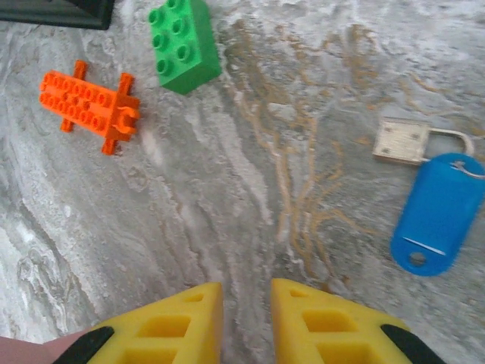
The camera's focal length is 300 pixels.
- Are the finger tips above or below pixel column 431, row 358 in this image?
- above
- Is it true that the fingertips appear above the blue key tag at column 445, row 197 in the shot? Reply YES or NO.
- NO
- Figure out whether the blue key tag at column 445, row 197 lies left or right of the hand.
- right
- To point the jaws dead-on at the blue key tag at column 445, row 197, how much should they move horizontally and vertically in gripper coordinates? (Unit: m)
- right by 0.074 m / up by 0.021 m
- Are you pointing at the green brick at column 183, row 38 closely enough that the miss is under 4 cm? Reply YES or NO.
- NO
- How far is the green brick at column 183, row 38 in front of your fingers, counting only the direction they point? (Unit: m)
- 0.112 m
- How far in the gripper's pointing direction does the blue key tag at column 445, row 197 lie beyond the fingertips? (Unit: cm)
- 2.6 cm
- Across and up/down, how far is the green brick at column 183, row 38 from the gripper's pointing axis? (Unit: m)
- left by 0.034 m / up by 0.074 m
